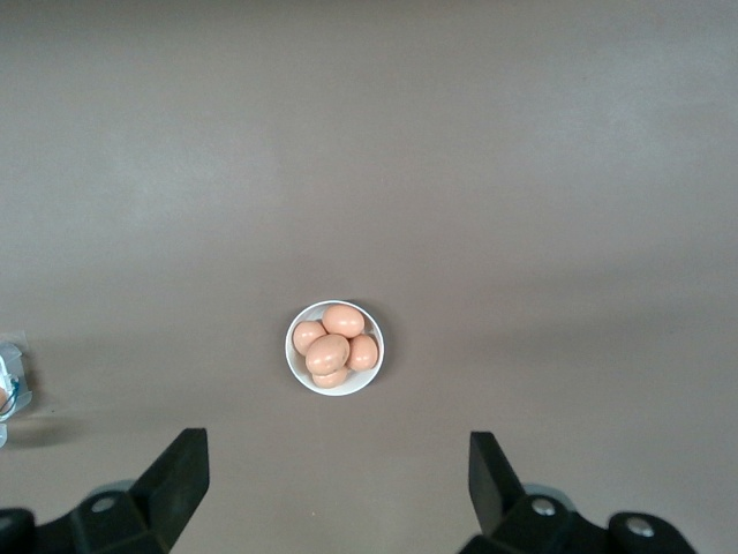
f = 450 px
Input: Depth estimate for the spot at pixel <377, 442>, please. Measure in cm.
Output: 61.1 centimetres
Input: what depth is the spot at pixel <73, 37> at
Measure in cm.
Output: 53.1 centimetres
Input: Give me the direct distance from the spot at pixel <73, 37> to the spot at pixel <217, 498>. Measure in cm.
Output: 62.5 centimetres
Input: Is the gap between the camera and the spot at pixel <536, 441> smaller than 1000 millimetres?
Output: Yep
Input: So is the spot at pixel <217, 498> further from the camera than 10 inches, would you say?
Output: Yep
